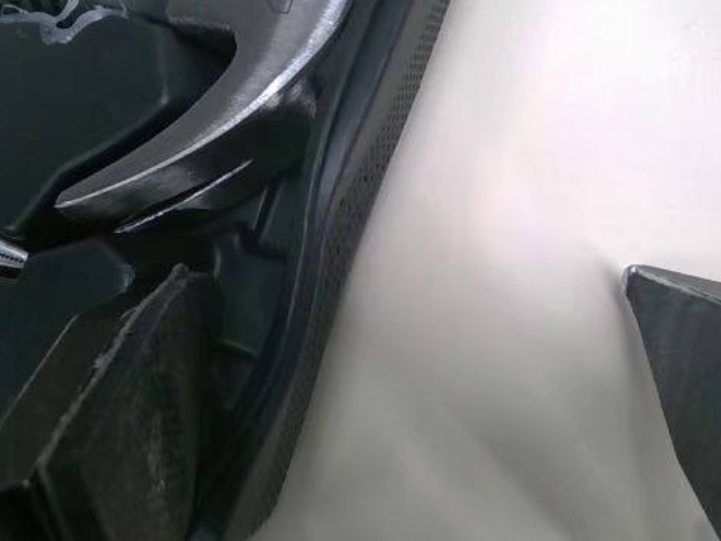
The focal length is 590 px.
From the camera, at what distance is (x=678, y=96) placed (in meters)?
0.109

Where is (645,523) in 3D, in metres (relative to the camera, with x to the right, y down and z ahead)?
(0.046, 0.041, 0.095)

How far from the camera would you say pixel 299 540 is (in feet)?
0.353

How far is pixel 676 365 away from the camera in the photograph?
84 mm

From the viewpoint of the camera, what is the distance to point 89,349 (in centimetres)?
6.7

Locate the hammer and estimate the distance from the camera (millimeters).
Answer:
(250,59), 94 millimeters

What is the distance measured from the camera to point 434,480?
0.105 metres

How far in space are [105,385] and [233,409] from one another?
0.033 meters

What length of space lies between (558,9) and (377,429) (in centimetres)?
9.2

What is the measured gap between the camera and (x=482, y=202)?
113mm

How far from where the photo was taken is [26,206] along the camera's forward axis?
10.6 centimetres

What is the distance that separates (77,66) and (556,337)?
102mm

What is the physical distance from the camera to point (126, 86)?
10.5 centimetres

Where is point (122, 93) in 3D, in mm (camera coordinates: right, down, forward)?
(-43, -32, 105)

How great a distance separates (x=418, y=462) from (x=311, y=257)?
1.68 inches
